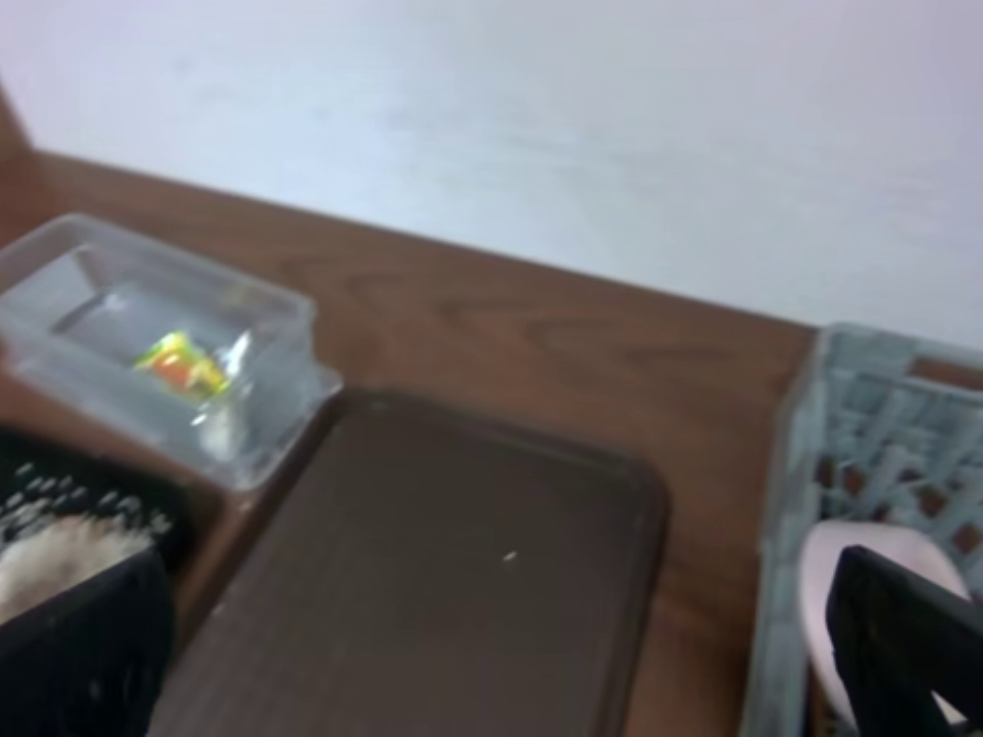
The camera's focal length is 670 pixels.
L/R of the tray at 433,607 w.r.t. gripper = left
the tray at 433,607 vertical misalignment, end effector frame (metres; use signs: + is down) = 0.277
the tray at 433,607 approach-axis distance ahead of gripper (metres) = 0.281
